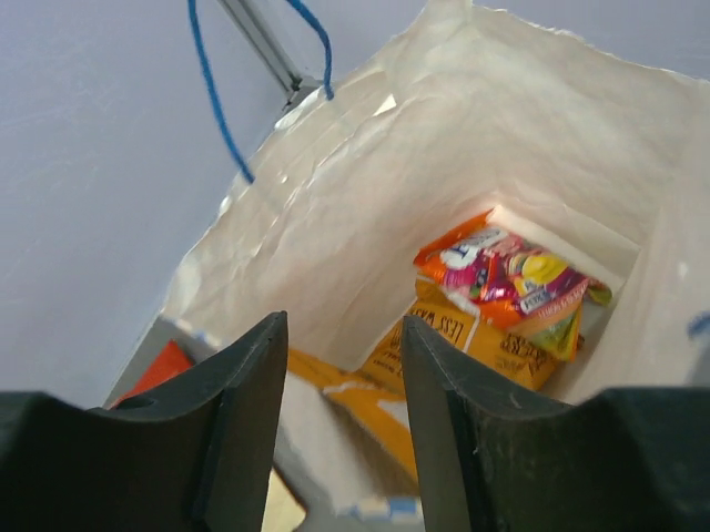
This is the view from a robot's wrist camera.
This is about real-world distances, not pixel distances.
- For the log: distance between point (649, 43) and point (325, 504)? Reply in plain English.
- It's about 536 mm.
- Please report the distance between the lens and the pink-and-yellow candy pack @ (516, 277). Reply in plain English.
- Roughly 361 mm.
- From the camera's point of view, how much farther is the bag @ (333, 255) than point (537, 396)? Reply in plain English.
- 306 mm.
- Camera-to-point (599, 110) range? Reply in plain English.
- Depth: 252 mm.
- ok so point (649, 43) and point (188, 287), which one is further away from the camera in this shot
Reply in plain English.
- I think point (649, 43).
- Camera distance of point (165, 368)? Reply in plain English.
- Approximately 551 mm.
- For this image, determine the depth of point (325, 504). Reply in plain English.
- Somewhere near 441 mm.
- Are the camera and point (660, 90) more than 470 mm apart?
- no
